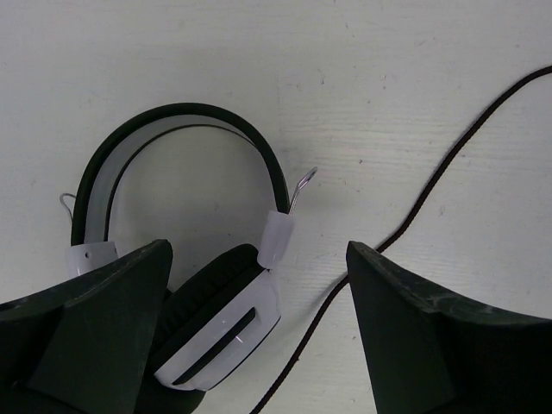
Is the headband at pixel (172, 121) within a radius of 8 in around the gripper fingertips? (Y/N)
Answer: Y
